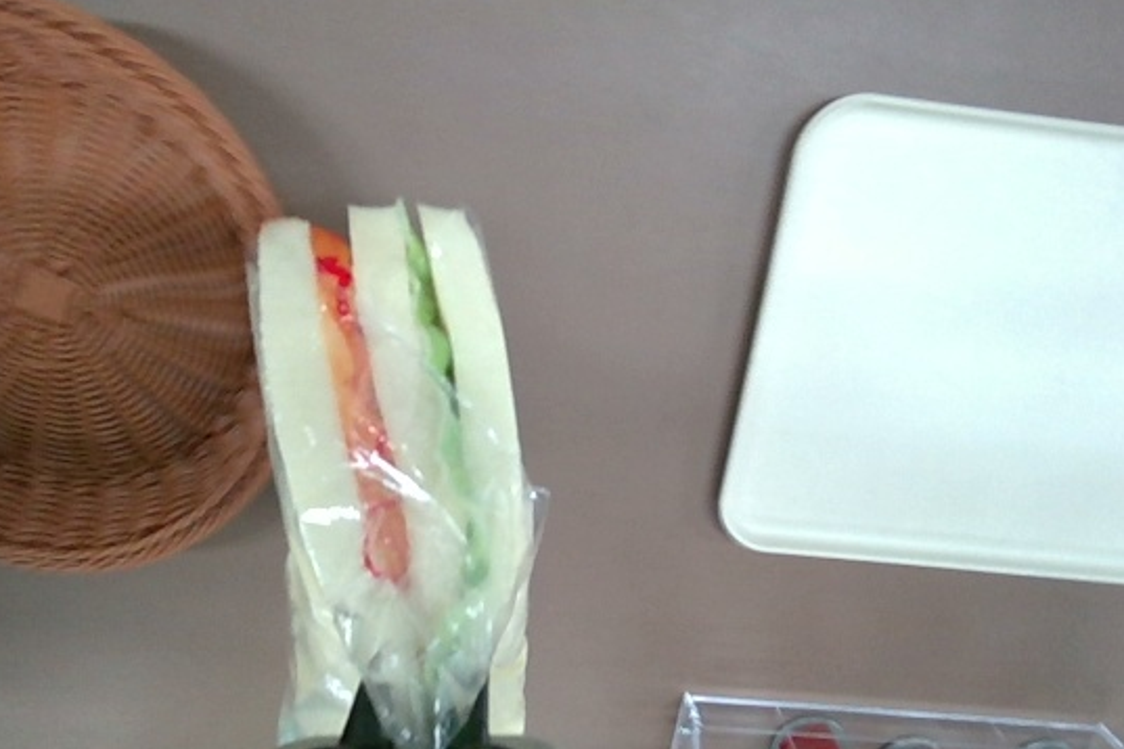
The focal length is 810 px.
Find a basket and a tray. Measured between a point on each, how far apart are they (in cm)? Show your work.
Basket: at (34, 281), depth ≈ 43.1 cm
Tray: at (986, 342), depth ≈ 46.6 cm
Difference across the image ≈ 53.0 cm
Depth difference = 46.6 - 43.1 = 3.5 cm
Total distance = √(difference across the image² + depth difference²) = √(53.0² + 3.5²) = 53.1 cm
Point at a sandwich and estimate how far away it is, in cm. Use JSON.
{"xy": [398, 480], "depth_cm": 13.4}
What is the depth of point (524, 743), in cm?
12.6
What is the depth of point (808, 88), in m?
0.42
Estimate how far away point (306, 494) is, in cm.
13.2
